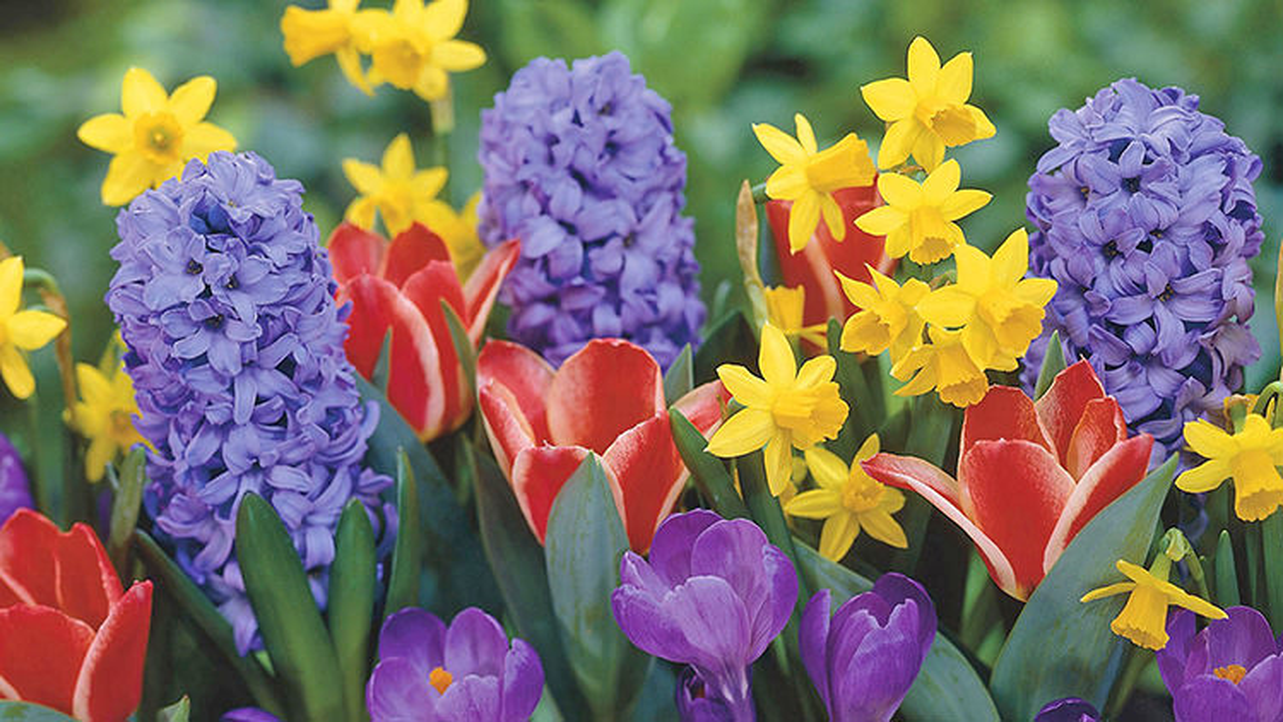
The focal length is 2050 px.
How wide must the gripper open to fit around the yellow daffodil near (779, 408)? Measure in millimeters.
42

How wide does the tulip petal near (1015, 502) measure? Measure in millimeters.
35

What is the depth value of the red tulip near (1030, 474)? Measure in millimeters.
647

